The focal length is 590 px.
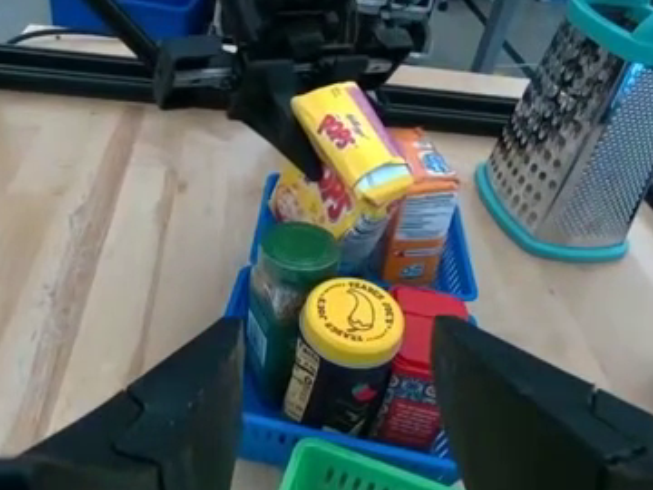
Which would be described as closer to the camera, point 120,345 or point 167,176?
point 120,345

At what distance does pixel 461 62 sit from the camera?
2.953 meters

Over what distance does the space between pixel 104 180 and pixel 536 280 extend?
0.386 metres

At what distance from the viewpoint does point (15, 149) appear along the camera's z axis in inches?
20.60

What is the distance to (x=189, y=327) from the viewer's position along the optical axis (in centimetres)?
40.1

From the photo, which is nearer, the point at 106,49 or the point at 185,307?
the point at 185,307

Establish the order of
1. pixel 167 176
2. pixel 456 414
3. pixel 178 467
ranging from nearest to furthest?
1. pixel 178 467
2. pixel 456 414
3. pixel 167 176

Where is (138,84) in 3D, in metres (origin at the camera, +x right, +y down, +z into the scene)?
(-0.206, -0.175, 0.625)

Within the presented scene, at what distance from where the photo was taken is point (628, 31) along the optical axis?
0.464 m

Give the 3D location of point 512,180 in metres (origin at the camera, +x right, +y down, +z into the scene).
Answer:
(0.171, -0.060, 0.558)

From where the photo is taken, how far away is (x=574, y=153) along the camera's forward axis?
49.3 cm

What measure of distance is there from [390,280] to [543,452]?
1.055 ft

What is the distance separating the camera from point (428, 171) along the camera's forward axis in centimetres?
36.6

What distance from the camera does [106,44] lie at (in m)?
0.696

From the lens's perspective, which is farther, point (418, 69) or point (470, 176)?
point (418, 69)

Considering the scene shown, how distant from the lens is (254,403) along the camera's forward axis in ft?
1.154

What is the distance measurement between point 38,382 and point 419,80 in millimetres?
605

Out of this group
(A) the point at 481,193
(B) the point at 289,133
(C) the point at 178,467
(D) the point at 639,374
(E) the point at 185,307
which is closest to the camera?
(C) the point at 178,467

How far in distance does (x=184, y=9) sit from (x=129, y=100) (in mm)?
1654

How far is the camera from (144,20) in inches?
82.07

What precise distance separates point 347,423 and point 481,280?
235mm

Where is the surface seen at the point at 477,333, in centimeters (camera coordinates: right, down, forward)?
(2.4, 1.4, 9.8)

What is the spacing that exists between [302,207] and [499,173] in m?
0.278
